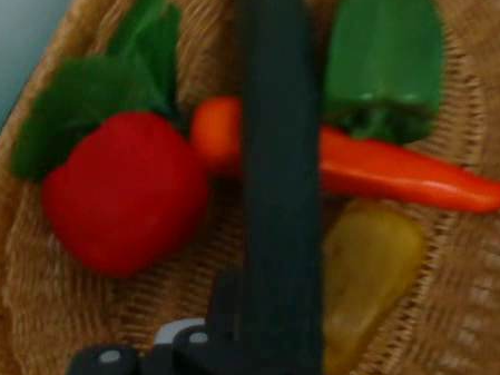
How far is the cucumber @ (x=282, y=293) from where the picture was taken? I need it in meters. approximately 0.283 meters
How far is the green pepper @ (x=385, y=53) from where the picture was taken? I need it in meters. approximately 0.331 meters
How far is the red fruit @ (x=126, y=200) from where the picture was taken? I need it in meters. approximately 0.305 meters
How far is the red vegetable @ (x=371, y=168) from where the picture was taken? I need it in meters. approximately 0.348 meters
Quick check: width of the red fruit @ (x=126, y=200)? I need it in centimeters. approximately 7.5 centimeters
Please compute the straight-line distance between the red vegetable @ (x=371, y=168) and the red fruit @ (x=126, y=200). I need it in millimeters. approximately 126 millimeters
